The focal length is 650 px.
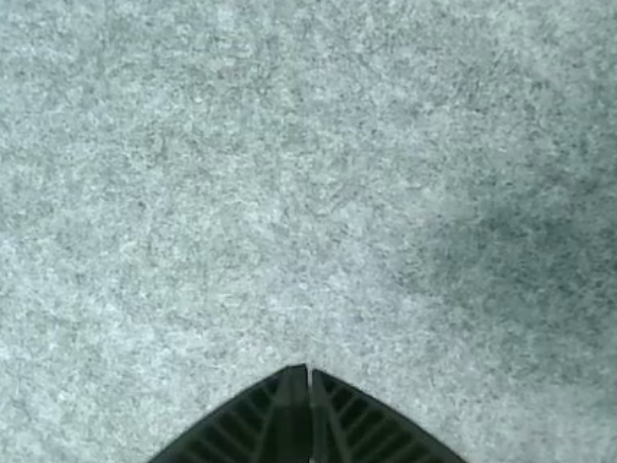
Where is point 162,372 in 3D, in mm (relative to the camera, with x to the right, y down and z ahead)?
(-45, 43, 200)

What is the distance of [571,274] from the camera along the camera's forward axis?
0.173 m

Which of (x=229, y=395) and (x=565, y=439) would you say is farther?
(x=229, y=395)

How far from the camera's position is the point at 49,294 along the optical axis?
0.207 meters

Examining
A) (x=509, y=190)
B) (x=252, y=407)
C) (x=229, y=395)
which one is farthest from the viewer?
(x=229, y=395)

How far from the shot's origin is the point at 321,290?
0.188 m

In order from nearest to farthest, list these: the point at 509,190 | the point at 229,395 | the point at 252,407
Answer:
the point at 252,407, the point at 509,190, the point at 229,395

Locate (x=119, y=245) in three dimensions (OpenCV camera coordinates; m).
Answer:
(-0.057, 0.004, 0.201)

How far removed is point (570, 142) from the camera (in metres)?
0.172

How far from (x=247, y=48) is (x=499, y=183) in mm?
80

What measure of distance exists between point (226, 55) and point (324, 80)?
0.029 meters

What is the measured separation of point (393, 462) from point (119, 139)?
138 millimetres

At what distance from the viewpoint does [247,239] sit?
0.192m

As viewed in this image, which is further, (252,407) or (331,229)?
(331,229)

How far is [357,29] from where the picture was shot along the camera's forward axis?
18.2cm

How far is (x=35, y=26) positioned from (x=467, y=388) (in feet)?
0.540

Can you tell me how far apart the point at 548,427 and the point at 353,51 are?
0.118 m

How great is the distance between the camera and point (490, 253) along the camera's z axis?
0.583 feet

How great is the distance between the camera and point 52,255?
0.206 metres

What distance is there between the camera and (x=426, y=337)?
18.2 cm

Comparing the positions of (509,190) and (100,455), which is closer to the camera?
(509,190)

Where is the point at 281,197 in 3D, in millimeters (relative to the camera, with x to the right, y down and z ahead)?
(-8, -10, 189)

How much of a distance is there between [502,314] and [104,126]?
0.128 m
